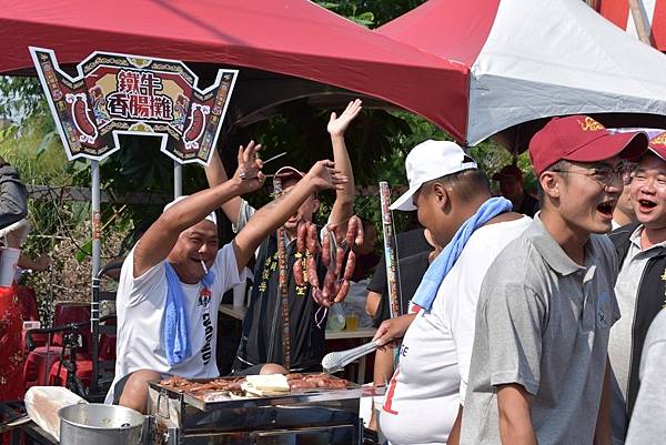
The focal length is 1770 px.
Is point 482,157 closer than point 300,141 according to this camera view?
No

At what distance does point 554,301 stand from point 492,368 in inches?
10.2

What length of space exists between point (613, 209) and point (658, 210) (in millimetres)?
2036

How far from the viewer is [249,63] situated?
34.3ft

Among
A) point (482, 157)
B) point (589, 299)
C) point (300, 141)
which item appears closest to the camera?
point (589, 299)

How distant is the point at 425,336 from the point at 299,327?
4.10m

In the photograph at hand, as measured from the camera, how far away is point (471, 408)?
4.76m

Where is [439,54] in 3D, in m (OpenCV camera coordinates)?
(0.79, -1.25, 13.18)

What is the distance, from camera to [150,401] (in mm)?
7050

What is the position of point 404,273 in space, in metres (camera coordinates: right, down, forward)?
(0.39, 0.28, 9.73)

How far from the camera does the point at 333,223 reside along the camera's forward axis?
983 cm

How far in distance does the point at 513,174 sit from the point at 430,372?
1064 centimetres

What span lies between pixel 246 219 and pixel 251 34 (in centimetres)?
118

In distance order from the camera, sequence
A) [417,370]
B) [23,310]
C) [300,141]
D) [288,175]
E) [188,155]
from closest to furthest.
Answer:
[417,370]
[188,155]
[288,175]
[23,310]
[300,141]

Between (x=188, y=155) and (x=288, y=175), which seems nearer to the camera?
(x=188, y=155)

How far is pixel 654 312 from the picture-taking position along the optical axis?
20.8ft

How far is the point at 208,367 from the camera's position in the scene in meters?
8.15

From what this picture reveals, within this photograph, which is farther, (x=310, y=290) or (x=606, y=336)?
(x=310, y=290)

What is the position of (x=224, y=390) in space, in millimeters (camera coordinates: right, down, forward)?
(-424, 656, 6928)

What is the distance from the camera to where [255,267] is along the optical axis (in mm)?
10270

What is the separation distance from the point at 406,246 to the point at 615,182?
524cm

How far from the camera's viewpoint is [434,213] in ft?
20.3

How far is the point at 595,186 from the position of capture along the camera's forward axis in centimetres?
471
